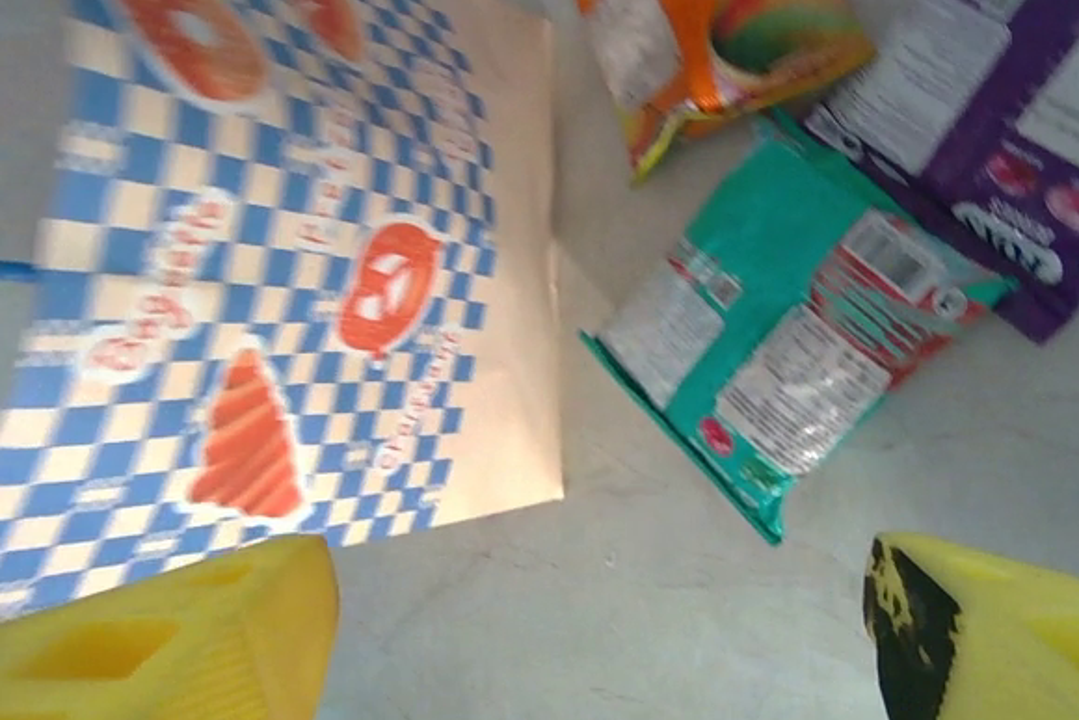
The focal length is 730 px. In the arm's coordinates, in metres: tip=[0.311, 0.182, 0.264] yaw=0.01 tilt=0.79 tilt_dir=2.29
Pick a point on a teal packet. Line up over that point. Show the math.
Teal packet: pixel (804, 294)
Where the gripper would land: (938, 433)
Error right in the picture ≈ -0.040 m
Error up in the picture ≈ 0.057 m
Picture right, in the arm's axes = (cos(yaw), sin(yaw)) = (cos(0.01), sin(0.01)) = (1.000, 0.010)
Picture up, in the arm's axes = (-sin(yaw), cos(yaw)) = (-0.010, 1.000)
Move = error right × picture right + error up × picture up = -0.040 × (1.000, 0.010) + 0.057 × (-0.010, 1.000) = (-0.041, 0.057) m
Target = tip + move = (0.311, 0.182) + (-0.041, 0.057) = (0.270, 0.239) m
Distance to move = √((-0.041)² + 0.057²) = 0.070 m
Lined up already (within 0.02 m)? 0.070 ≥ 0.02, so no
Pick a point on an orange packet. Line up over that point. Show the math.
Orange packet: pixel (717, 13)
Where the gripper would land: (938, 433)
Error right in the picture ≈ -0.071 m
Error up in the picture ≈ 0.186 m
Picture right, in the arm's axes = (cos(yaw), sin(yaw)) = (cos(0.01), sin(0.01)) = (1.000, 0.010)
Picture up, in the arm's axes = (-sin(yaw), cos(yaw)) = (-0.010, 1.000)
Move = error right × picture right + error up × picture up = -0.071 × (1.000, 0.010) + 0.186 × (-0.010, 1.000) = (-0.073, 0.185) m
Target = tip + move = (0.311, 0.182) + (-0.073, 0.185) = (0.238, 0.367) m
Distance to move = √((-0.073)² + 0.185²) = 0.199 m
Lined up already (within 0.02 m)? 0.199 ≥ 0.02, so no
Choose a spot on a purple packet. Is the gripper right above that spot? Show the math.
Purple packet: pixel (1024, 99)
Where the gripper would land: (938, 433)
Error right in the picture ≈ 0.042 m
Error up in the picture ≈ 0.122 m
Picture right, in the arm's axes = (cos(yaw), sin(yaw)) = (cos(0.01), sin(0.01)) = (1.000, 0.010)
Picture up, in the arm's axes = (-sin(yaw), cos(yaw)) = (-0.010, 1.000)
Move = error right × picture right + error up × picture up = 0.042 × (1.000, 0.010) + 0.122 × (-0.010, 1.000) = (0.041, 0.122) m
Target = tip + move = (0.311, 0.182) + (0.041, 0.122) = (0.352, 0.304) m
Distance to move = √(0.041² + 0.122²) = 0.129 m
Lined up (within 0.02 m)? 0.129 ≥ 0.02, so no
